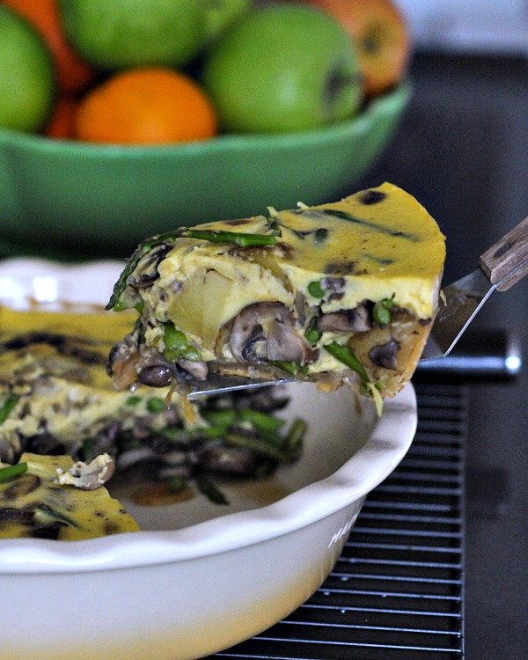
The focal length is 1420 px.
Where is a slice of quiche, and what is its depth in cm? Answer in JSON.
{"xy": [287, 297], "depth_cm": 50.1}
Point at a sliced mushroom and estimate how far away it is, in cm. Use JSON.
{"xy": [267, 334], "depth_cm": 50.4}
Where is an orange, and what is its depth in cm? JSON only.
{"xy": [145, 109], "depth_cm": 69.8}
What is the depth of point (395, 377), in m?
0.496
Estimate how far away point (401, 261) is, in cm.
49.0
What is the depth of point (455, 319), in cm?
50.7
